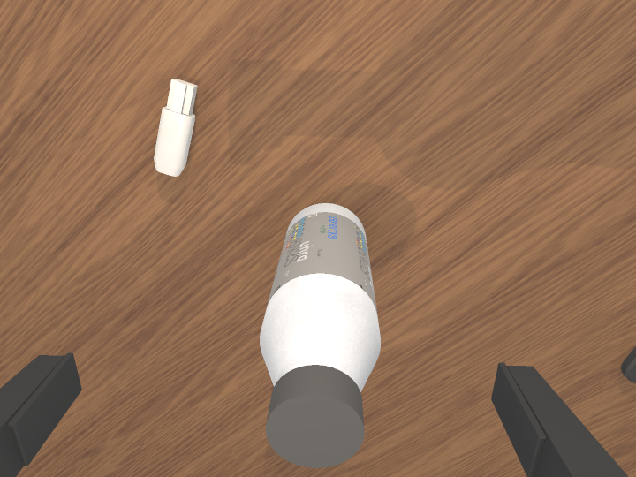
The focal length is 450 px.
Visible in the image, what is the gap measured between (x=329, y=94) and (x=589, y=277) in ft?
0.621

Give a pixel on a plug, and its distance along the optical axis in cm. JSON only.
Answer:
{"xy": [176, 128], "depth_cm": 23.4}

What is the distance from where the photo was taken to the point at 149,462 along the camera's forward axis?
0.349 metres

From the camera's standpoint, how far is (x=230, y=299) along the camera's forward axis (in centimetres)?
28.8

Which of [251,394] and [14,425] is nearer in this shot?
[14,425]

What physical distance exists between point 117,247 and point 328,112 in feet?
0.497

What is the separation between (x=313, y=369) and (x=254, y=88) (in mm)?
155

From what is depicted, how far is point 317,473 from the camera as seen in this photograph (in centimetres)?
34.7

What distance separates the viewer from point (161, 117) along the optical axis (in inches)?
9.22

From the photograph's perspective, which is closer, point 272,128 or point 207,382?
point 272,128

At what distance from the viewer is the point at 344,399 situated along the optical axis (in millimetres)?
133

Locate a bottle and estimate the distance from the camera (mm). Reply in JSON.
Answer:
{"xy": [320, 338], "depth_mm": 153}

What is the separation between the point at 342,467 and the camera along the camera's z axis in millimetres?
344

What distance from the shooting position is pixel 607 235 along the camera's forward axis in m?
0.261

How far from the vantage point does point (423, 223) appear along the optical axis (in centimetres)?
26.2

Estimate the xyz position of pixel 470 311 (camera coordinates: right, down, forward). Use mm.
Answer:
(96, 46, 284)

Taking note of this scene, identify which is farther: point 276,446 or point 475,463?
point 475,463

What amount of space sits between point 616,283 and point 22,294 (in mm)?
371

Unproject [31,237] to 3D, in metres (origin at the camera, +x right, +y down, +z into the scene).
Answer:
(-0.174, -0.001, 0.276)
